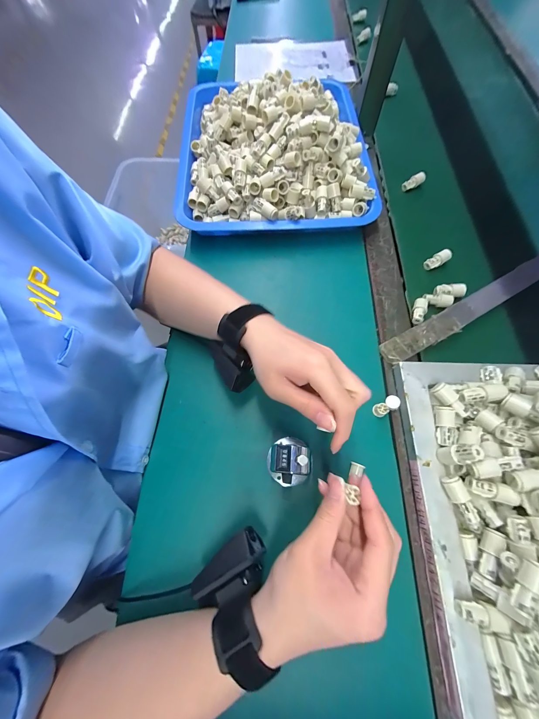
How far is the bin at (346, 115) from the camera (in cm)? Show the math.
Endpoints: (173, 201), (382, 201)
Real span ≈ 37.1 cm
Apparent span = 382 − 173 = 209 px
Focal length ≈ 260 px
Distance from the camera = focal length × real span / apparent span = 260 × 37.1 / 209 = 46.2 cm
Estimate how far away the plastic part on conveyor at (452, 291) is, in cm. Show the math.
Endpoints: (432, 290), (467, 290)
Real span ≈ 5.3 cm
Apparent span = 467 − 432 = 35 px
Distance from the camera = focal length × real span / apparent span = 260 × 5.3 / 35 = 39.4 cm
